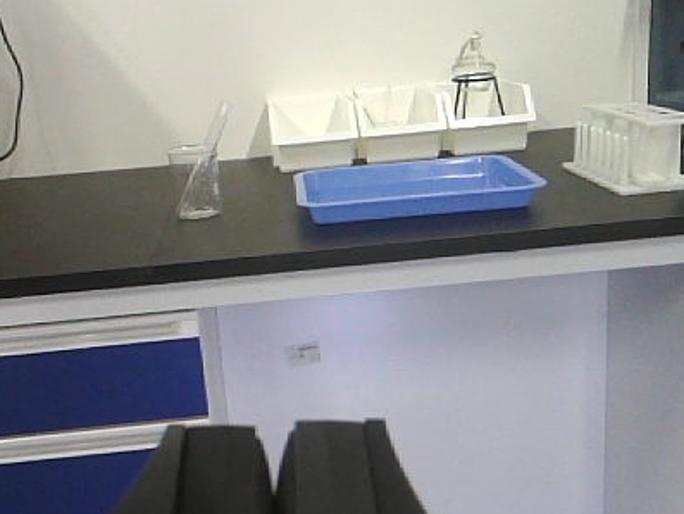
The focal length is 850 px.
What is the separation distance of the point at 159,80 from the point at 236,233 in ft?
2.179

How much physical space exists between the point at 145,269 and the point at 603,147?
67.1 cm

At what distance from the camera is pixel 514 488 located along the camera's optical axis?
1.551m

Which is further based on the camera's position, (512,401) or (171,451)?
(512,401)

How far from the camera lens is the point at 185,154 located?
1.194 m

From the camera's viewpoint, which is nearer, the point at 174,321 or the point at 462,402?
the point at 174,321

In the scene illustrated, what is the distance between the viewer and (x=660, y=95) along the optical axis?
1724 mm

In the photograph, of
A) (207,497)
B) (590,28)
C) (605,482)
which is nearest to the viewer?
(207,497)

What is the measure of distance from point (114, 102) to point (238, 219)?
24.04 inches

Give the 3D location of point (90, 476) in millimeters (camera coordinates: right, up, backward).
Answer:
(-322, -283, -1073)

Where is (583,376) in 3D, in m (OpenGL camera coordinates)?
(0.415, -0.207, -1.510)

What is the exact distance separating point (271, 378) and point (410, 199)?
49.1 cm

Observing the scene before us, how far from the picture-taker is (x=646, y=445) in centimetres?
137.5

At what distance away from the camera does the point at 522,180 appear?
3.884 feet

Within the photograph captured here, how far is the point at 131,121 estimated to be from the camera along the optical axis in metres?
1.667

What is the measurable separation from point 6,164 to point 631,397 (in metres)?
1.230

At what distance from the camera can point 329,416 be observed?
57.73 inches

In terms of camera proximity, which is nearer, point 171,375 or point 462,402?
point 171,375

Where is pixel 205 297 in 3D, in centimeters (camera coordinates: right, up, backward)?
(-16.3, -4.9, -101.7)

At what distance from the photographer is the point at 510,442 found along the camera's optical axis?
5.010ft

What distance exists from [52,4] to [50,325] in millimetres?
829

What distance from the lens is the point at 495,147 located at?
1545 millimetres

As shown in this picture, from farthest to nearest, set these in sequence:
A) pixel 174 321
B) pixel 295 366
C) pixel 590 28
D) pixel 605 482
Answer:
pixel 590 28 > pixel 605 482 > pixel 295 366 > pixel 174 321
